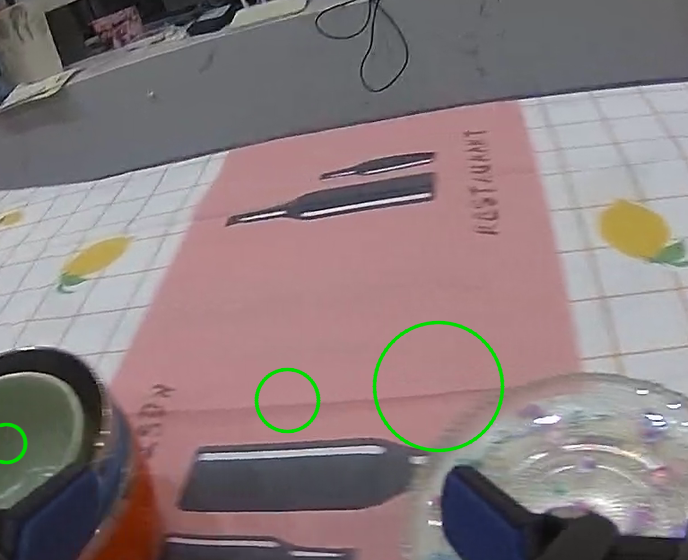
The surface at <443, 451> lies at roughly 0.297 m from the camera.
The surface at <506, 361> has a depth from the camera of 0.361 m.
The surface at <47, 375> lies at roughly 0.288 m from the camera.
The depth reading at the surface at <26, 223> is 0.701 m.
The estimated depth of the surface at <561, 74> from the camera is 1.522 m.
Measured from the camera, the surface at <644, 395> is 0.287 m away.
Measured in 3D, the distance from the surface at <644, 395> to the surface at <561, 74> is 1.408 m.
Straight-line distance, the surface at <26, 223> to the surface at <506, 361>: 0.572 m.
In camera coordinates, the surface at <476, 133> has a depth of 0.580 m.
